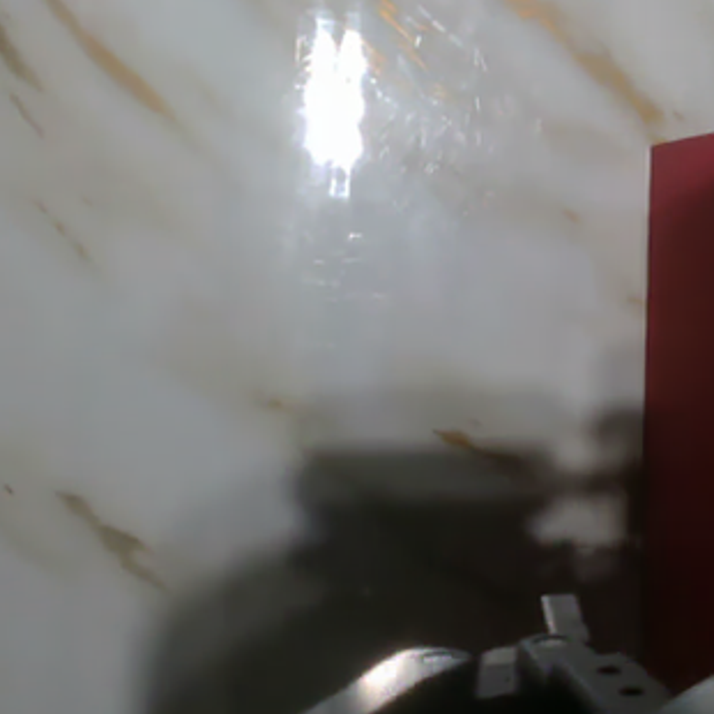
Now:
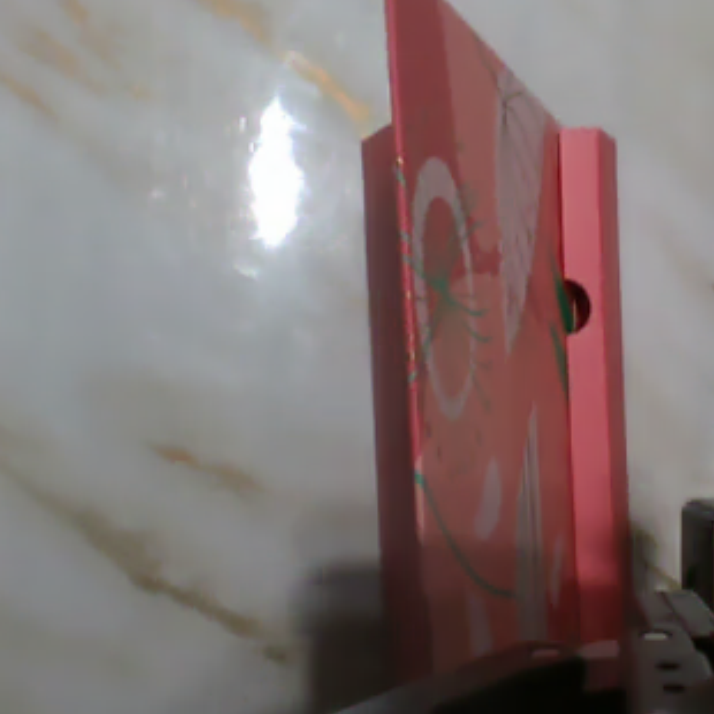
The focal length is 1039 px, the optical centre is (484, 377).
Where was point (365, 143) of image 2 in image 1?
[658, 148]
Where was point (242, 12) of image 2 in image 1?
[545, 11]
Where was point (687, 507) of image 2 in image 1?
out of view
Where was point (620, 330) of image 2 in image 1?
out of view
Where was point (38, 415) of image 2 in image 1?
[335, 398]
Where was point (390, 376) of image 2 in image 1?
[665, 375]
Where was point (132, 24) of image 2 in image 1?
[440, 21]
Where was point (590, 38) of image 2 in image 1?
out of view
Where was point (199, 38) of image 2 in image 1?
[502, 36]
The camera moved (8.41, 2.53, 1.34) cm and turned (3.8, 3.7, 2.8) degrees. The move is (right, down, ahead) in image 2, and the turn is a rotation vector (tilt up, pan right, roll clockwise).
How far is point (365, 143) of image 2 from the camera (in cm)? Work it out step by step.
Same point in image 1: (658, 148)
Lens distortion: small
Corrected for the turn = (658, 148) rotated by (-3.8, -3.7, -2.8) degrees = (578, 214)
Parallax in x = 578 - 365 = 213 px
Pixels from centre = 578 - 484 = 94 px
Depth = (focal length · move right - pixels from centre · move ahead) / parallax = (1039 · 8.41 - 94 · 1.34) / 213 = (8737.99 - 125.96) / 213 = 8612.03 / 213 = 40.4 cm
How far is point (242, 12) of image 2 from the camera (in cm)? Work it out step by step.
Same point in image 1: (545, 11)
Lens distortion: small
Corrected for the turn = (545, 11) rotated by (-3.8, -3.7, -2.8) degrees = (461, 86)
Parallax in x = 461 - 242 = 219 px
Pixels from centre = 461 - 484 = -23 px
Depth = (focal length · move right - pixels from centre · move ahead) / parallax = (1039 · 8.41 - (-23) · 1.34) / 219 = (8737.99 - (-30.82)) / 219 = 8768.81 / 219 = 40.0 cm
